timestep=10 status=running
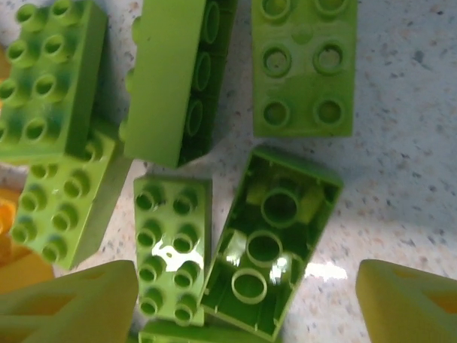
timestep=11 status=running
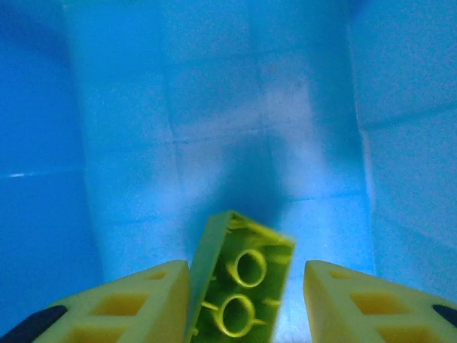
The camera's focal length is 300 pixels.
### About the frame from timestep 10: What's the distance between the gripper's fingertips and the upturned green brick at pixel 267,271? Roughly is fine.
About 0.02 m straight-line.

